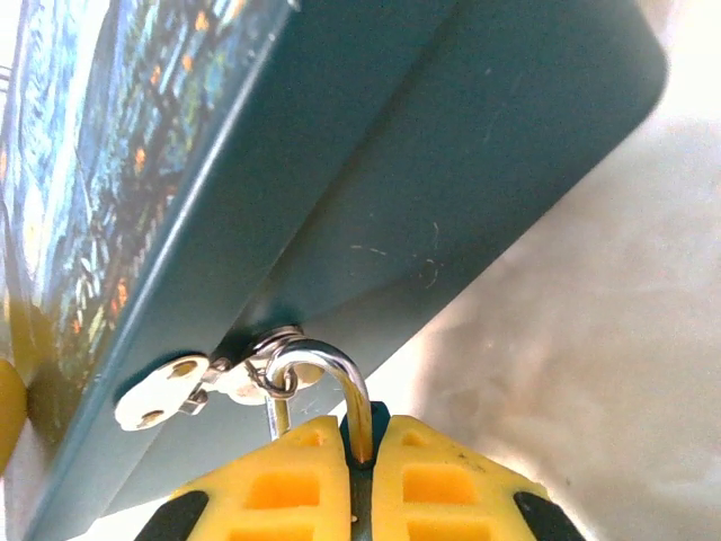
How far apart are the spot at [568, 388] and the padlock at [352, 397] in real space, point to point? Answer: roughly 4.5 cm
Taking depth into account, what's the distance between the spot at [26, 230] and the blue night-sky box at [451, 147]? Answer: roughly 11.0 cm
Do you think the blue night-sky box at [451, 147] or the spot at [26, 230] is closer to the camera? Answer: the blue night-sky box at [451, 147]
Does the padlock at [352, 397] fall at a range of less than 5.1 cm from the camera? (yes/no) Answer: no
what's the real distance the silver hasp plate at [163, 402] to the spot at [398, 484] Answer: roughly 4.1 cm
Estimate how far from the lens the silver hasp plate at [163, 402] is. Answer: roughly 7.4 cm
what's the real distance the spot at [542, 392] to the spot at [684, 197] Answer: roughly 4.5 cm
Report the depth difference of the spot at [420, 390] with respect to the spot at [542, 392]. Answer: roughly 2.2 cm
